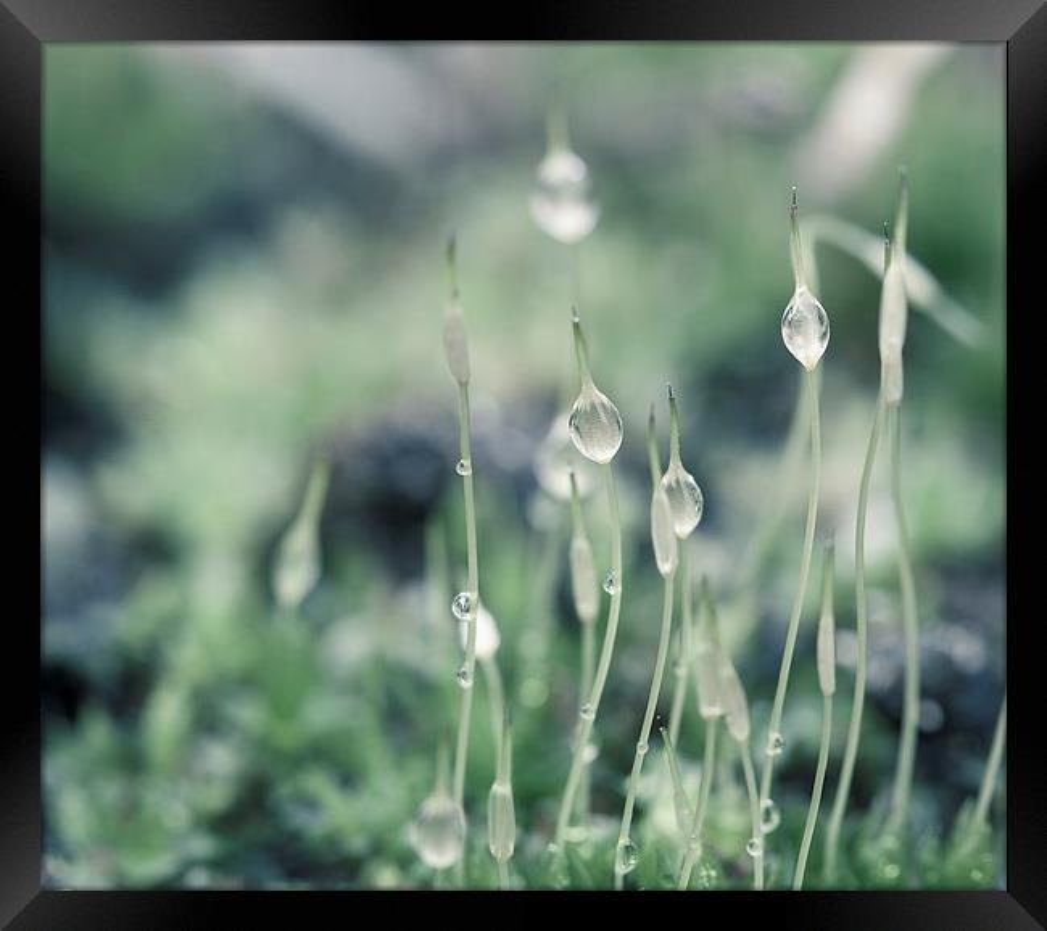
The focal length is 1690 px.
(1) Camera distance of the pale green stalk at column 472, row 567?
Solution: about 1.5 in
(2) What is the longest dimension of the pale green stalk at column 472, row 567?
Solution: about 0.6 in
(3) Please give distance of the water droplet at column 564, row 197 from the seed capsule at column 302, row 545.
Solution: about 0.5 in
(4) How far back from the lens is the water droplet at column 564, row 197?
Solution: about 1.6 in
(5) Give me the range from the camera to the seed capsule at column 302, row 545.
Solution: about 1.8 in
